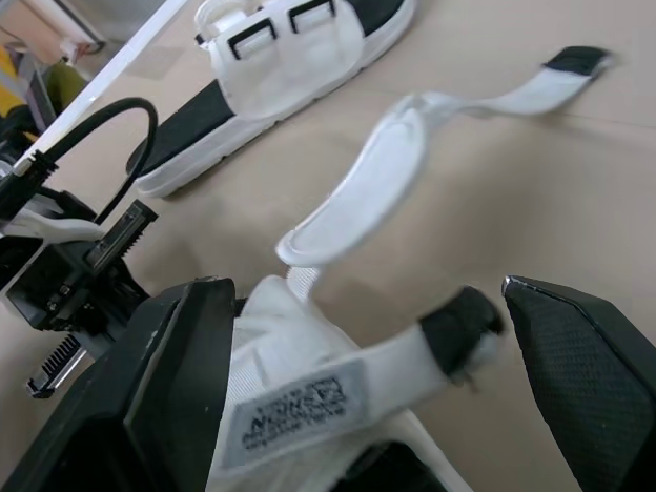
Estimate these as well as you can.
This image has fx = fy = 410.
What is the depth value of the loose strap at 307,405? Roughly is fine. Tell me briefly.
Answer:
Its depth is about 102 millimeters.
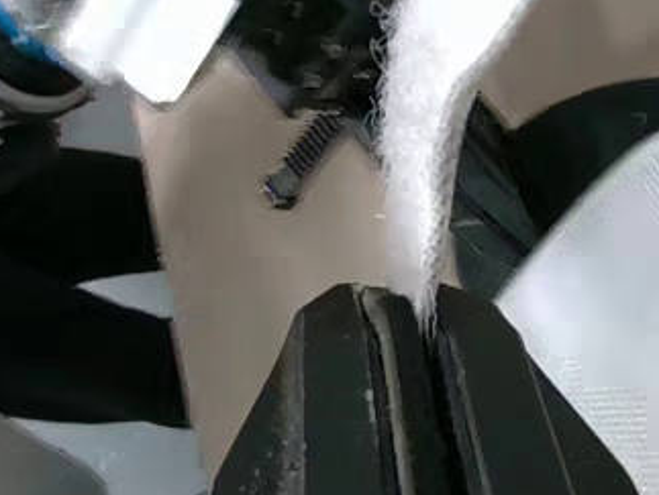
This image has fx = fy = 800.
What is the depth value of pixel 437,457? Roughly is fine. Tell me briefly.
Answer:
Its depth is about 65 millimeters.
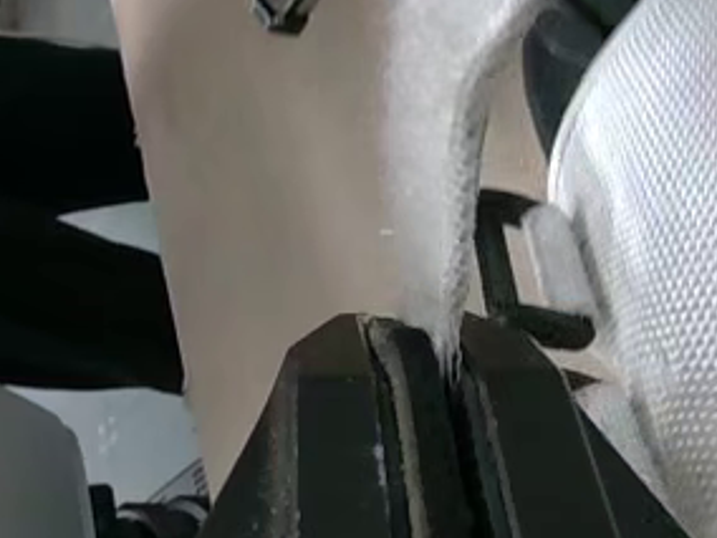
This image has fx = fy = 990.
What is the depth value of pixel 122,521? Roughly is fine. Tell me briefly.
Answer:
Its depth is about 371 millimeters.
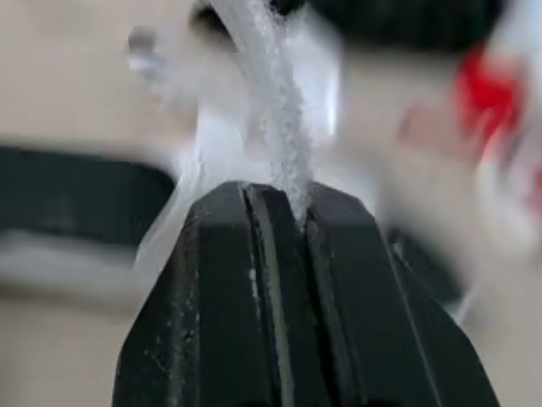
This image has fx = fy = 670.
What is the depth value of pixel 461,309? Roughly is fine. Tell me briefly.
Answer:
Its depth is about 333 millimeters.
